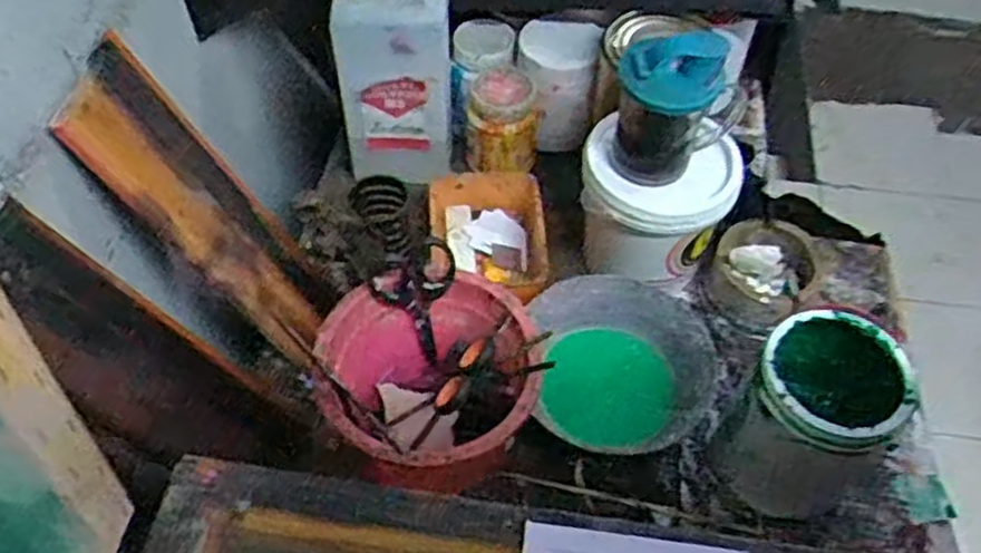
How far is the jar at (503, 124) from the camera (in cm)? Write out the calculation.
Opposite edges: (503, 63), (503, 171)
True span ≈ 10.4 cm
Apparent span = 171 - 63 = 108 px
Focal length ≈ 850 px
Distance from the camera = focal length * true span / apparent span = 850 * 10.4 / 108 = 81.9 cm
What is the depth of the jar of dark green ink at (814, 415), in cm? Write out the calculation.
Opposite edges: (877, 323), (752, 509)
True span ≈ 16.0 cm
Apparent span = sqrt((877 - 752)^2 + (509 - 323)^2) = 224 px
Distance from the camera = focal length * true span / apparent span = 850 * 16.0 / 224 = 60.7 cm
